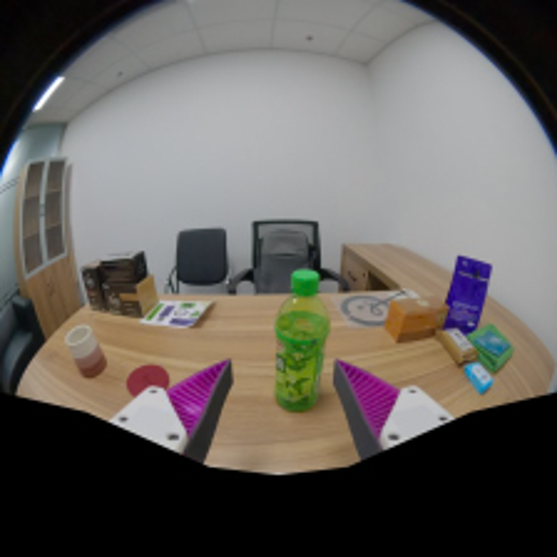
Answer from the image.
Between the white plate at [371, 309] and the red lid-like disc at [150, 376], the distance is 538mm.
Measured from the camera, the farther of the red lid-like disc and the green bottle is the red lid-like disc.
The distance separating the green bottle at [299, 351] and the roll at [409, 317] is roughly 289mm.
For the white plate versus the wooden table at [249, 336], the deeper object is the white plate.
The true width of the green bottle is 53mm.
